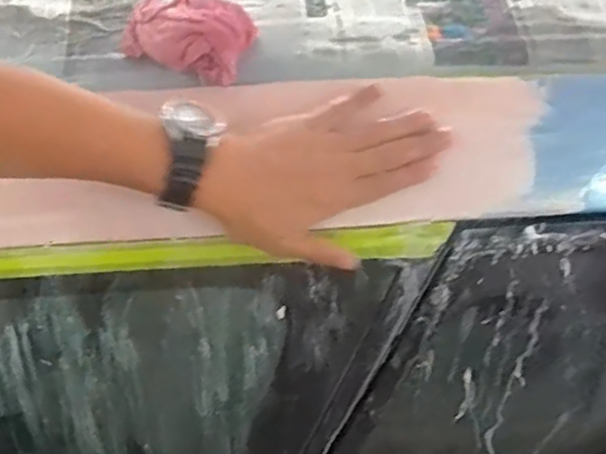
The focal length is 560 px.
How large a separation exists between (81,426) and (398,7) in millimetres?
503

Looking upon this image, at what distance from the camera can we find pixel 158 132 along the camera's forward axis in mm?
372

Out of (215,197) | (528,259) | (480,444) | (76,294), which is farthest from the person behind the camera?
(480,444)

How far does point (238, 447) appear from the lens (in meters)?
0.58

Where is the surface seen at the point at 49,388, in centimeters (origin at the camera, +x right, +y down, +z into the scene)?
(-24.8, 15.8, 50.6)

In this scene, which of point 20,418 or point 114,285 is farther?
point 20,418

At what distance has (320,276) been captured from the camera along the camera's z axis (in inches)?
19.57

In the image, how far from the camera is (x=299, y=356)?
531 mm

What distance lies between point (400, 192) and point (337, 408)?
0.24 m

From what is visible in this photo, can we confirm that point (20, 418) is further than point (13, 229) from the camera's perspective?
Yes

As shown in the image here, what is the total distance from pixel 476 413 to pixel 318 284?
248 millimetres

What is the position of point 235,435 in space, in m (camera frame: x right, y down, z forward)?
(-0.072, 0.218, 0.570)

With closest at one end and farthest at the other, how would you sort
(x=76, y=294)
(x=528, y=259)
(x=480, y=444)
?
1. (x=76, y=294)
2. (x=528, y=259)
3. (x=480, y=444)

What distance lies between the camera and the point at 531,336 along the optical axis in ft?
1.86

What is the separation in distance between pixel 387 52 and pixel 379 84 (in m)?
0.07

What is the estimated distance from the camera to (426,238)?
19.53 inches

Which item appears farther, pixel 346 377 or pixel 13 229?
pixel 346 377

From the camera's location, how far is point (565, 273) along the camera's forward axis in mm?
537

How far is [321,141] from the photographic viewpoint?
43.9 centimetres

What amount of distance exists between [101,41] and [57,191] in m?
0.16

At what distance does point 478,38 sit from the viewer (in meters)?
0.54

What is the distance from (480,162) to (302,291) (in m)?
0.17

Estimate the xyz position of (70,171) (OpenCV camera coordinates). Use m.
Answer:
(-0.155, -0.037, 0.359)
